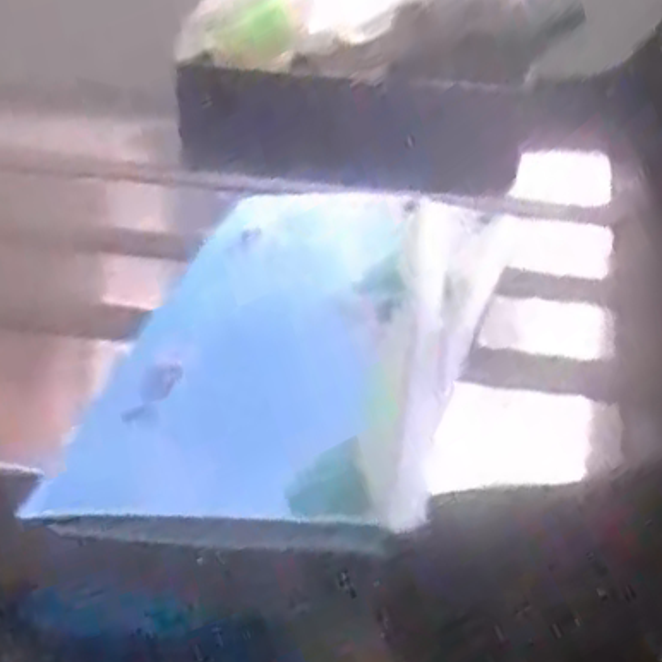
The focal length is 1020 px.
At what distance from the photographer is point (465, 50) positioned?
2.399 ft

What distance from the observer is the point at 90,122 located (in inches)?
26.32

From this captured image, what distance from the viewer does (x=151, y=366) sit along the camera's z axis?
0.368 metres

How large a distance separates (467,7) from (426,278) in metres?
0.334

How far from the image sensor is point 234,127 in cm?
64.8

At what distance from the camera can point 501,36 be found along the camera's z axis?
2.468 ft

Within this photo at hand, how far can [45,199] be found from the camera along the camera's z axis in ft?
2.185

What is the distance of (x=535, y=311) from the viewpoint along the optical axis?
46.7 centimetres

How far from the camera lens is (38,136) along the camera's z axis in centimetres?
68.2

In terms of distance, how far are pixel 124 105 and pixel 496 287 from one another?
0.330 metres

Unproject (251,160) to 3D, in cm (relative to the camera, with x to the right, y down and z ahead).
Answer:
(-5.2, -11.2, 67.9)

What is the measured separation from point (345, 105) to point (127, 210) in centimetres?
16.0

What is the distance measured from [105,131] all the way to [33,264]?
3.97 inches

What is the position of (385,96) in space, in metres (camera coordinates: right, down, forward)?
(0.036, -0.157, 0.695)

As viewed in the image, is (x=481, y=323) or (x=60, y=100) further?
(x=60, y=100)

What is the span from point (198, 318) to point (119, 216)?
0.934 feet

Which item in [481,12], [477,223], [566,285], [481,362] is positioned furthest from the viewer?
[481,12]

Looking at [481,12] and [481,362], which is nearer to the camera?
[481,362]

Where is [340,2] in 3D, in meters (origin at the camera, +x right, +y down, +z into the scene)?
(0.007, -0.227, 0.720)

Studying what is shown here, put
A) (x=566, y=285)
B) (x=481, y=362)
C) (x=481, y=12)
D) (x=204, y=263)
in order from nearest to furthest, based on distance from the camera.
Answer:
1. (x=481, y=362)
2. (x=204, y=263)
3. (x=566, y=285)
4. (x=481, y=12)

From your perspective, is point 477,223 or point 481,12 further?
point 481,12

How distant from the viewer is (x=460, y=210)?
21.88 inches

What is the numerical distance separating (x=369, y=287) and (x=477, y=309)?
5.7 centimetres
